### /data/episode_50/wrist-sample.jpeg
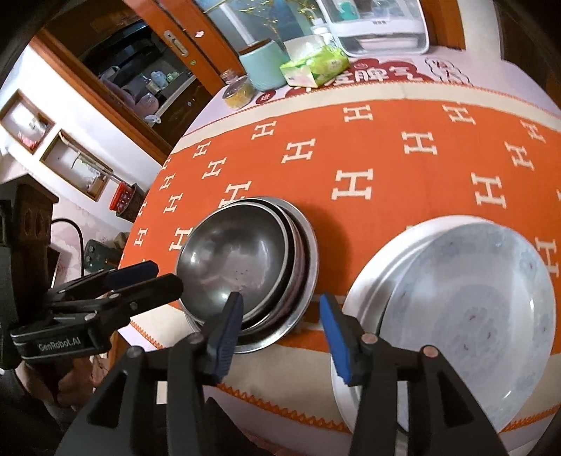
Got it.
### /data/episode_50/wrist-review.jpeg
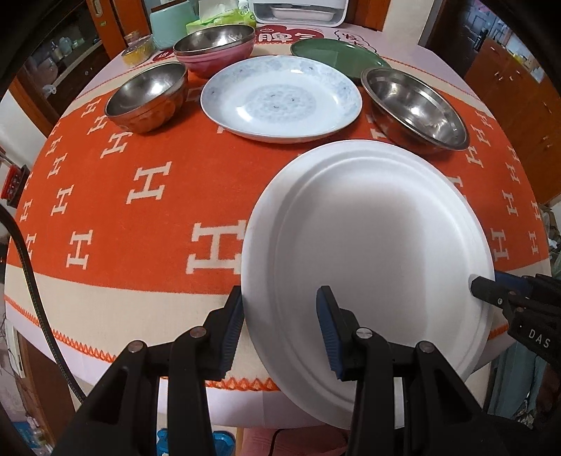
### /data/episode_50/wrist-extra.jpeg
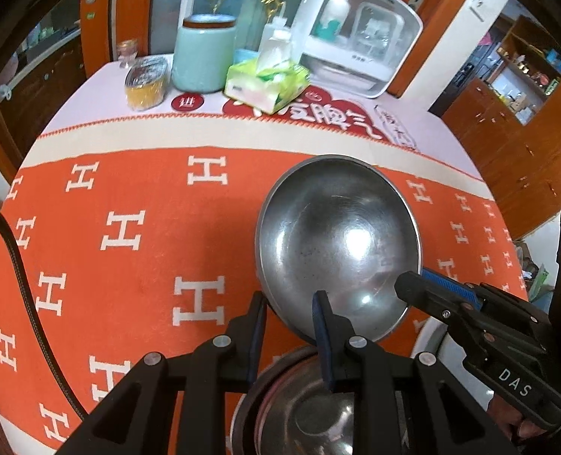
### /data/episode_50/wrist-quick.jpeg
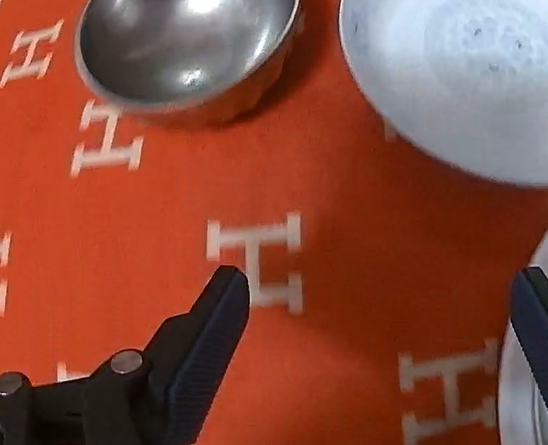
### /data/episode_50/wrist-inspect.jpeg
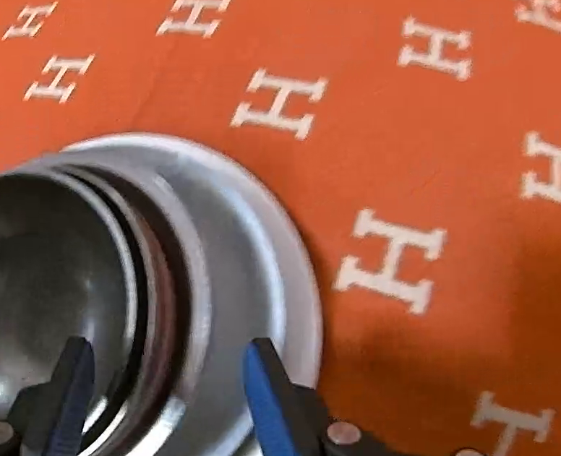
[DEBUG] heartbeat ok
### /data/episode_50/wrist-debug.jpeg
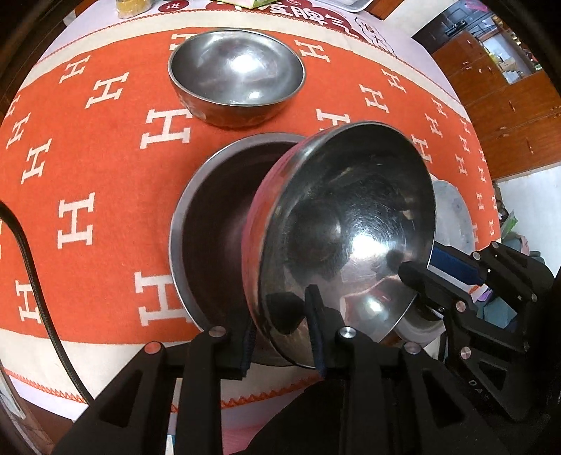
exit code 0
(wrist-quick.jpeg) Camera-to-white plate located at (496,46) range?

It's roughly 21 cm from the lens.

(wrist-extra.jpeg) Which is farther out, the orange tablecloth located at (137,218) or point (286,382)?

the orange tablecloth located at (137,218)

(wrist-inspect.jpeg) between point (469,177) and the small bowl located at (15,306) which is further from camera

Point (469,177) is the more distant one.

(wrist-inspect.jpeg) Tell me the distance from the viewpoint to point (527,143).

I'd say 23 cm.

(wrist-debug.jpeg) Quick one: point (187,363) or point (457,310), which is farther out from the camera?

Point (457,310) is further.

